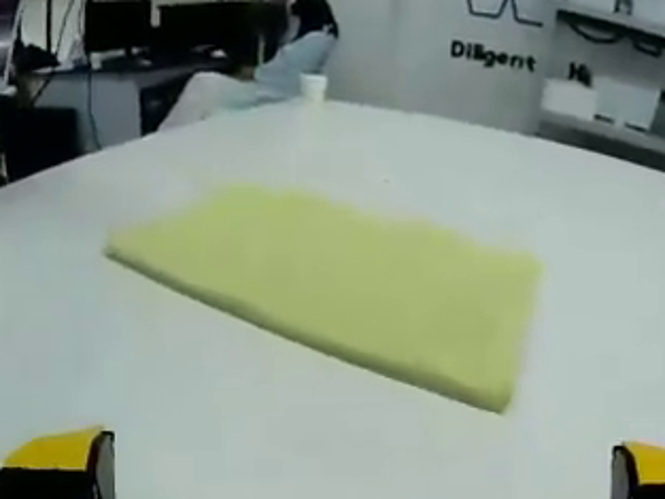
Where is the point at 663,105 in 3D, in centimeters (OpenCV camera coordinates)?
(194.9, -84.8, 202.7)

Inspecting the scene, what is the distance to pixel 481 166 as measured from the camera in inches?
28.74

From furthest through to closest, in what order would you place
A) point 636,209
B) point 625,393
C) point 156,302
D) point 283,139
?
point 283,139 → point 636,209 → point 156,302 → point 625,393

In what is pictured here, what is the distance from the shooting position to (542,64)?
7.574ft

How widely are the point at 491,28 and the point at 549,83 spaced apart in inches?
28.76

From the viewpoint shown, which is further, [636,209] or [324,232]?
[636,209]

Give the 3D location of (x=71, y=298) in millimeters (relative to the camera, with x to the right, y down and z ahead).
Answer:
(-215, 41, 324)

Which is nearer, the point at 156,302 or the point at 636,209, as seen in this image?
the point at 156,302

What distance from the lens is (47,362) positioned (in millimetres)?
257

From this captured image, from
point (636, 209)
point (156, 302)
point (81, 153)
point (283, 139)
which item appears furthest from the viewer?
point (81, 153)

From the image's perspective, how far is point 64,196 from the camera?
510 millimetres

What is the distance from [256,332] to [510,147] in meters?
0.79

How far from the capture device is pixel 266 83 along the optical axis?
83.22 inches

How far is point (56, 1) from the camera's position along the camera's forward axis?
4134 mm

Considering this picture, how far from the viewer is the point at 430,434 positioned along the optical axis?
23.6 cm

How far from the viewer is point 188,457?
21.1cm

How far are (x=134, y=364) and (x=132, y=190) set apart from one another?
1.093 ft

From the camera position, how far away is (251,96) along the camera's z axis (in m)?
2.11

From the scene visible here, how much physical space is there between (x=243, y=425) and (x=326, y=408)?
0.05 meters

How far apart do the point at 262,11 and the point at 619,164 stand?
2.30 m

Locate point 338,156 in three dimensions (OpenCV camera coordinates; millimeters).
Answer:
(10, -151, 718)

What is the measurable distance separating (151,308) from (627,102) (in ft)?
7.96

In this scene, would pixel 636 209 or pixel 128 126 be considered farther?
pixel 128 126
